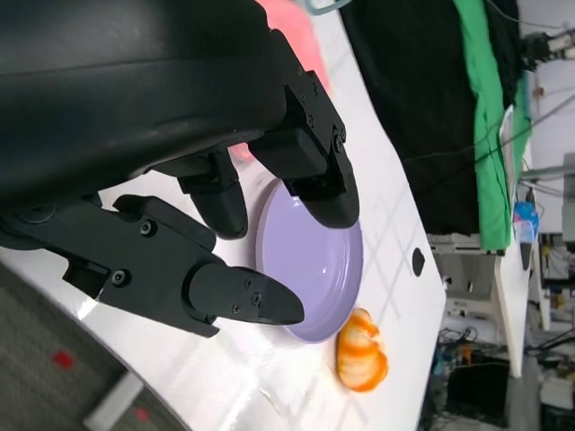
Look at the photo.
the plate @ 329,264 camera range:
0.467 meters
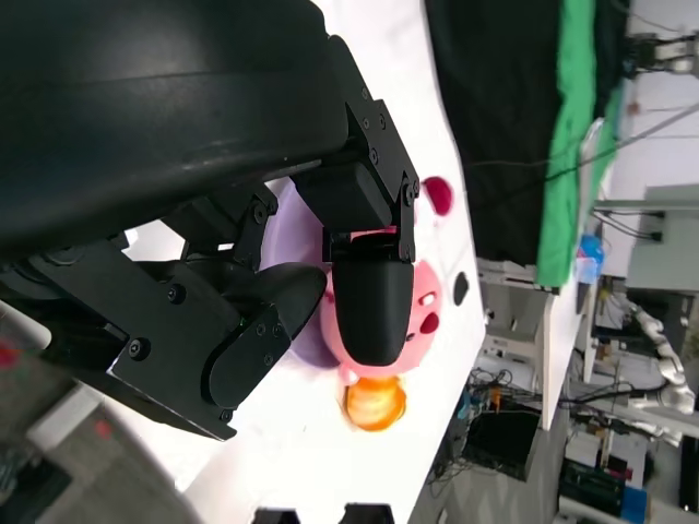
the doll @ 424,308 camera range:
0.360 meters
